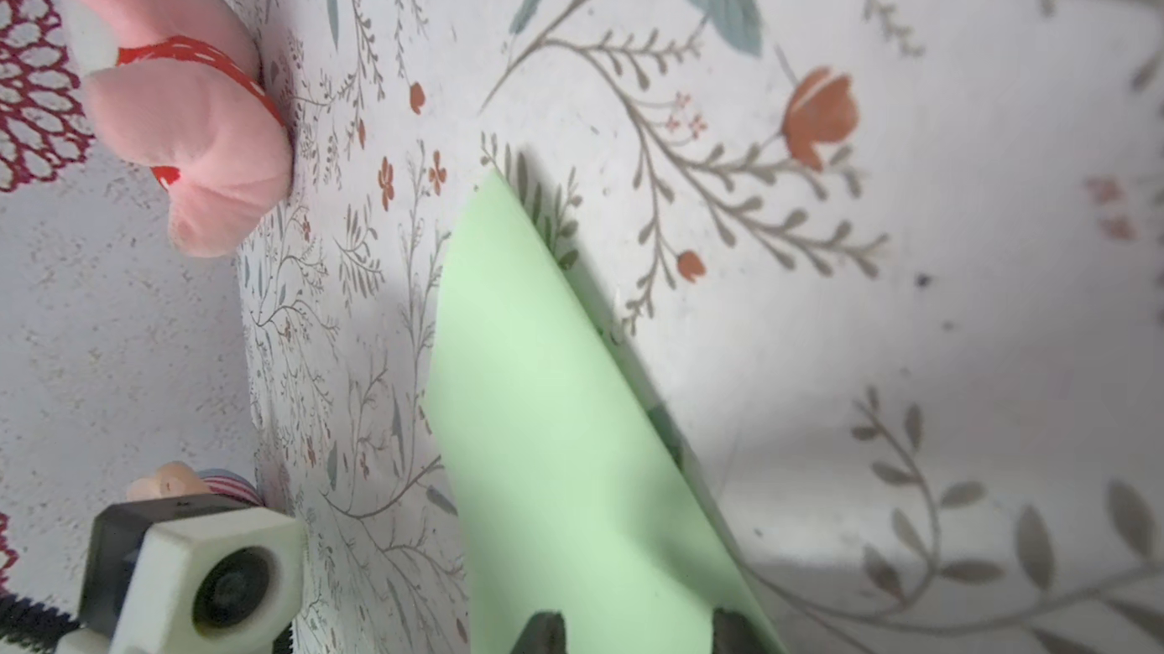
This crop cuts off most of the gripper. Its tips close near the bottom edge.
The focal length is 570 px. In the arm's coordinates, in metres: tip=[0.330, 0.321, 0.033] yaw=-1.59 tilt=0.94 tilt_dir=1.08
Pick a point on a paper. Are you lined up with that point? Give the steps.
Paper: at (591, 540)
Where the gripper would land, going straight down: (688, 617)
Error right in the picture ≈ -0.029 m
Error up in the picture ≈ 0.003 m
Picture right, in the arm's axes = (cos(yaw), sin(yaw)) = (cos(-1.59), sin(-1.59)) = (-0.019, -1.000)
Picture up, in the arm's axes = (-sin(yaw), cos(yaw)) = (1.000, -0.019)
Move = error right × picture right + error up × picture up = -0.029 × (-0.019, -1.000) + 0.003 × (1.000, -0.019) = (0.004, 0.029) m
Target = tip + move = (0.330, 0.321) + (0.004, 0.029) = (0.334, 0.350) m
Distance to move = √(0.004² + 0.029²) = 0.029 m
Lined up (within 0.02 m)? 0.029 ≥ 0.02, so no
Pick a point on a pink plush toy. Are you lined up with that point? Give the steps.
Pink plush toy: at (183, 114)
Where the gripper would land, going straight down: (688, 617)
Error right in the picture ≈ -0.263 m
Error up in the picture ≈ 0.125 m
Picture right, in the arm's axes = (cos(yaw), sin(yaw)) = (cos(-1.59), sin(-1.59)) = (-0.019, -1.000)
Picture up, in the arm's axes = (-sin(yaw), cos(yaw)) = (1.000, -0.019)
Move = error right × picture right + error up × picture up = -0.263 × (-0.019, -1.000) + 0.125 × (1.000, -0.019) = (0.130, 0.261) m
Target = tip + move = (0.330, 0.321) + (0.130, 0.261) = (0.460, 0.582) m
Distance to move = √(0.130² + 0.261²) = 0.292 m
Lined up (within 0.02 m)? 0.292 ≥ 0.02, so no
